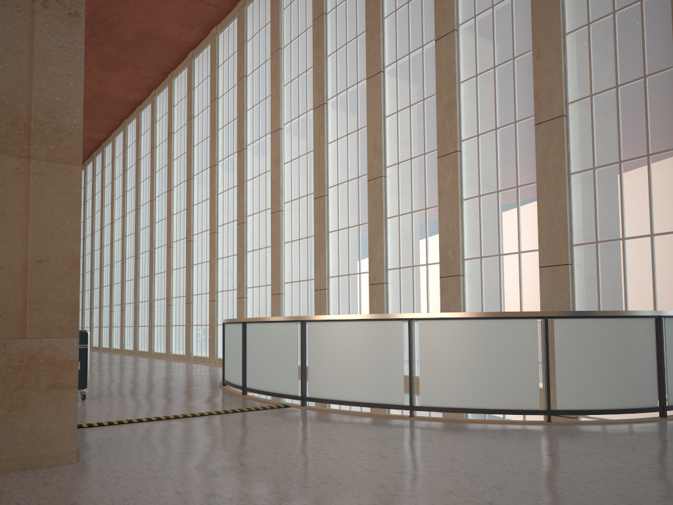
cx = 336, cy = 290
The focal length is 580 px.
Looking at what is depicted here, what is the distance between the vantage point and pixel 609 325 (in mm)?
9307

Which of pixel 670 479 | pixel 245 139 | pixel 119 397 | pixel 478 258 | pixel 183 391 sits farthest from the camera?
pixel 245 139

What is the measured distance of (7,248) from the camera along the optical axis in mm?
6549

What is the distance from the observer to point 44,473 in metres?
6.27

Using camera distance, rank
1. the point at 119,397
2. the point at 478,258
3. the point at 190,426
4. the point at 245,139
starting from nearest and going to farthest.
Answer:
the point at 190,426 < the point at 119,397 < the point at 478,258 < the point at 245,139

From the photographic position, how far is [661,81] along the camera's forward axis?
11962mm

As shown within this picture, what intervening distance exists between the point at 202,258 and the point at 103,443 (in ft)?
79.3

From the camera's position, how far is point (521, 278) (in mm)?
14619

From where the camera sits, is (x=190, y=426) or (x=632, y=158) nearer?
(x=190, y=426)

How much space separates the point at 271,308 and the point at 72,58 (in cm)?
1811

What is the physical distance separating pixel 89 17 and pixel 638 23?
88.1 ft

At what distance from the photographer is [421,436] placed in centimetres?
816

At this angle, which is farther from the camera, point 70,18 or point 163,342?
point 163,342

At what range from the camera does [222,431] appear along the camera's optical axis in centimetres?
877

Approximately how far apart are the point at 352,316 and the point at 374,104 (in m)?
11.2

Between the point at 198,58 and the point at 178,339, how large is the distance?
16067 millimetres

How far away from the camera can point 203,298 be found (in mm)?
31161

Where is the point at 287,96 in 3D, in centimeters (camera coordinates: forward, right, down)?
(2446, -206, -814)

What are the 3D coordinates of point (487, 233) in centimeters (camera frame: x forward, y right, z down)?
(1553, 405, -154)

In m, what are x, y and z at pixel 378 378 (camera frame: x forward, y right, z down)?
(10.19, 0.73, 1.54)

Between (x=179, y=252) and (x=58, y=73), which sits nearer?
(x=58, y=73)

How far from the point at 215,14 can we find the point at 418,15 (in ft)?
50.1

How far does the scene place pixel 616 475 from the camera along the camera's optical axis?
236 inches
